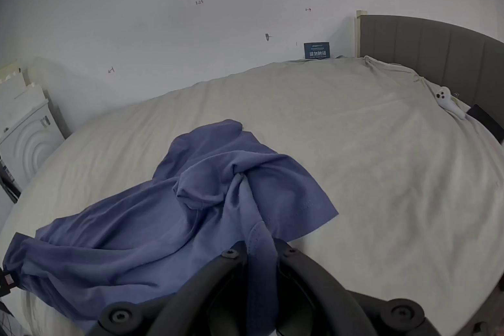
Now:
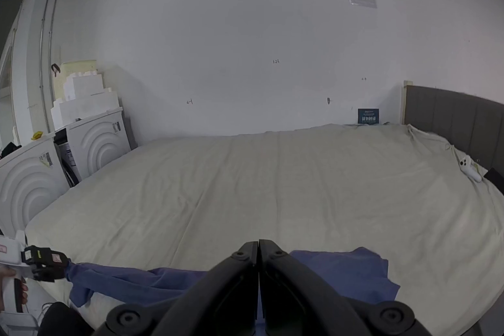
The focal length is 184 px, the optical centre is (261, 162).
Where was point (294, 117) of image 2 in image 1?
[229, 61]
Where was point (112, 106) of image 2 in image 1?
[37, 101]
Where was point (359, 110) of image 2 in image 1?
[306, 45]
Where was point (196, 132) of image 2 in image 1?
[124, 101]
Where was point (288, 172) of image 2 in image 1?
[209, 123]
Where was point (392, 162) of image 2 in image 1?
[350, 94]
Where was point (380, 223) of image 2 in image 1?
[342, 182]
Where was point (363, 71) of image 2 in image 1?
[307, 2]
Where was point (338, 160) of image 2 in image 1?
[277, 99]
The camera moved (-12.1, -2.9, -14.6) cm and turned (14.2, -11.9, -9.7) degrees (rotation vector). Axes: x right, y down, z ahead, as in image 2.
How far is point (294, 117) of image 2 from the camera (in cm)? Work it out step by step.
Match in image 1: (229, 61)
Lens distortion: too large to triangulate
Depth: about 123.6 cm
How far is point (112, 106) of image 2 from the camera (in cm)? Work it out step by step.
Match in image 1: (37, 101)
Lens distortion: too large to triangulate
Depth: about 111.8 cm
